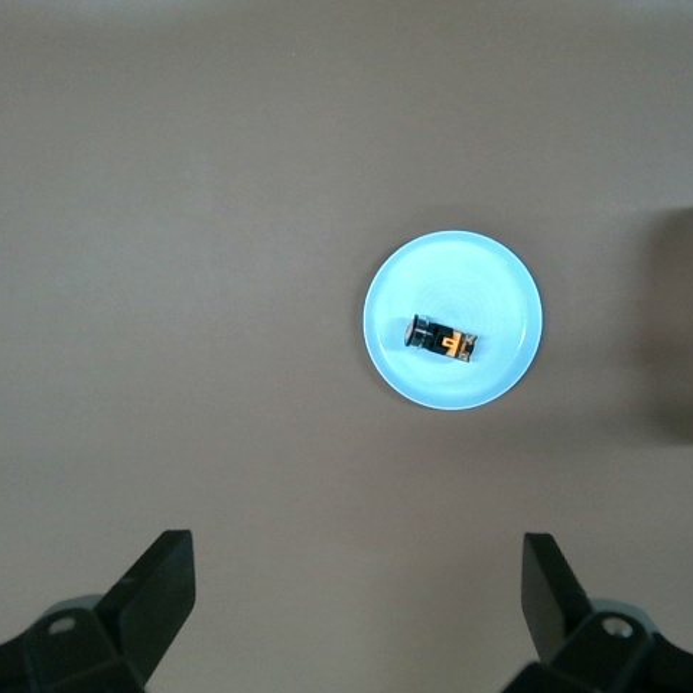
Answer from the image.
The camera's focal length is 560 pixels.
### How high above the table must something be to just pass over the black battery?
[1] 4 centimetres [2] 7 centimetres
1

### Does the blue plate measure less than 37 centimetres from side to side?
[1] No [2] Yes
2

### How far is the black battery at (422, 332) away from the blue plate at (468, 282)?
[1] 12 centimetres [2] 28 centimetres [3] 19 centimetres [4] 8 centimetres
4

